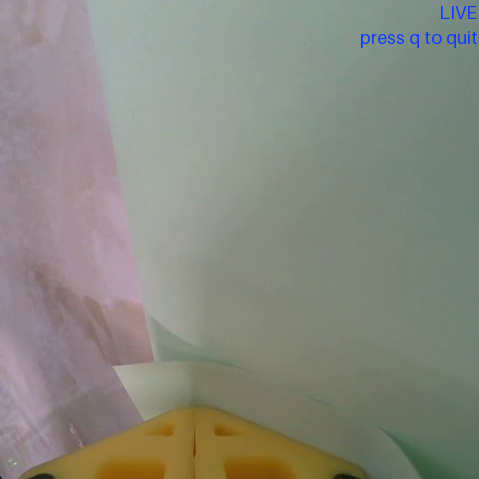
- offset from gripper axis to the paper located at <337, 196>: 2 cm to the right and 6 cm up
